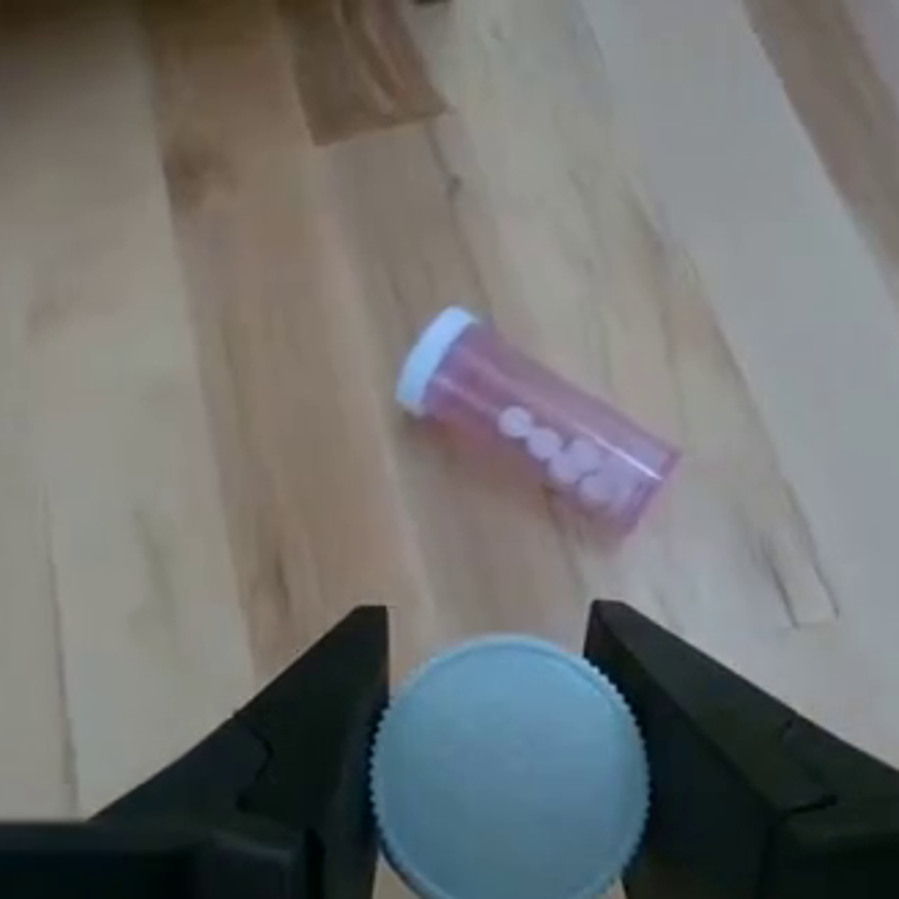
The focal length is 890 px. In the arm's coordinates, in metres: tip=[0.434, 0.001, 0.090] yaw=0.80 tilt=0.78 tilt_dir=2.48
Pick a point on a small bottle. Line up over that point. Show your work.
Small bottle: at (508, 777)
Where the gripper would land: (494, 747)
Offset right in the picture ≈ 0.003 m
Offset up in the picture ≈ -0.018 m
Picture right, in the arm's axes = (cos(yaw), sin(yaw)) = (cos(0.80), sin(0.80)) = (0.697, 0.717)
Picture up, in the arm's axes = (-sin(yaw), cos(yaw)) = (-0.717, 0.697)
Move = offset right × picture right + offset up × picture up = 0.003 × (0.697, 0.717) + (-0.018) × (-0.717, 0.697) = (0.015, -0.010) m
Goal = tip + move = (0.434, 0.001) + (0.015, -0.010) = (0.449, -0.009) m
Distance to move = √(0.015² + (-0.010)²) = 0.018 m
Lined up to begin with (within 0.02 m)? 0.018 < 0.02, so yes
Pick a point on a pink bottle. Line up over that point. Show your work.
Pink bottle: at (538, 431)
Where the gripper would land: (494, 747)
Offset right in the picture ≈ 0.013 m
Offset up in the picture ≈ 0.070 m
Picture right, in the arm's axes = (cos(yaw), sin(yaw)) = (cos(0.80), sin(0.80)) = (0.697, 0.717)
Picture up, in the arm's axes = (-sin(yaw), cos(yaw)) = (-0.717, 0.697)
Move = offset right × picture right + offset up × picture up = 0.013 × (0.697, 0.717) + 0.070 × (-0.717, 0.697) = (-0.041, 0.058) m
Goal = tip + move = (0.434, 0.001) + (-0.041, 0.058) = (0.393, 0.059) m
Distance to move = √((-0.041)² + 0.058²) = 0.071 m
Lined up to begin with (within 0.02 m)? 0.071 ≥ 0.02, so no
